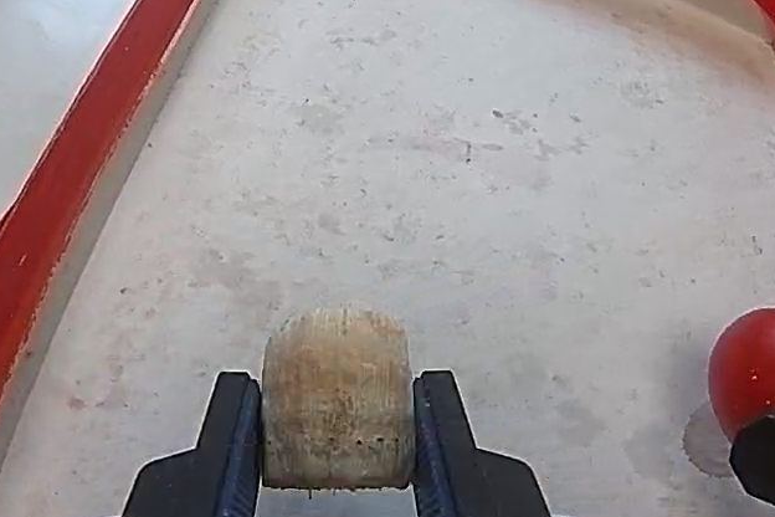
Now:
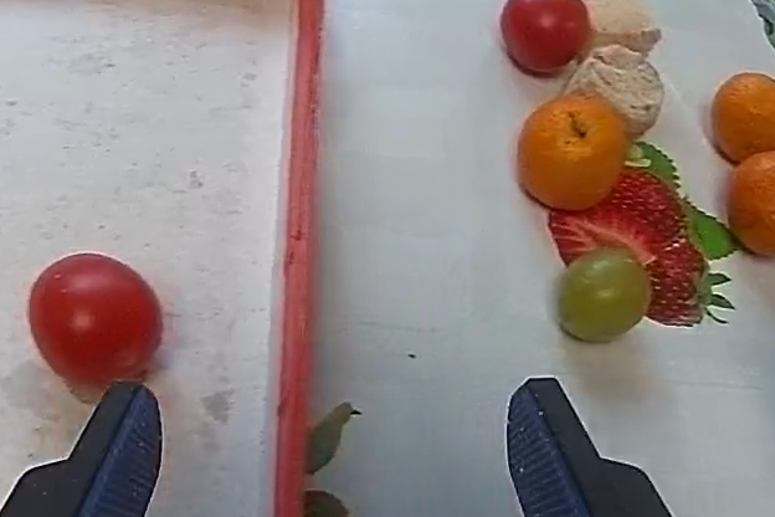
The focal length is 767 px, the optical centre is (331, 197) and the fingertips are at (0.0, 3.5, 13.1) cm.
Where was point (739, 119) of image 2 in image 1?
out of view
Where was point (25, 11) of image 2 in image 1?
[551, 13]
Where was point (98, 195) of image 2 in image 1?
[683, 245]
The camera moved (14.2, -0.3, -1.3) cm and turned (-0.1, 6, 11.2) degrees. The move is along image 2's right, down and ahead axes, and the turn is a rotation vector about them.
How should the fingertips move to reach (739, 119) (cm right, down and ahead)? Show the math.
Same point in image 1: out of view, so can't triangulate
Depth by eye ~ 25.1 cm
Right of the camera ~ 14.9 cm
Down from the camera ~ -2.8 cm
Offset = (right, down, depth) - fingertips = (14.9, -2.8, 25.1) - (0.0, 3.5, 13.1) = (14.9, -6.3, 12.0) cm
Would the fingertips close on that exact spot? no
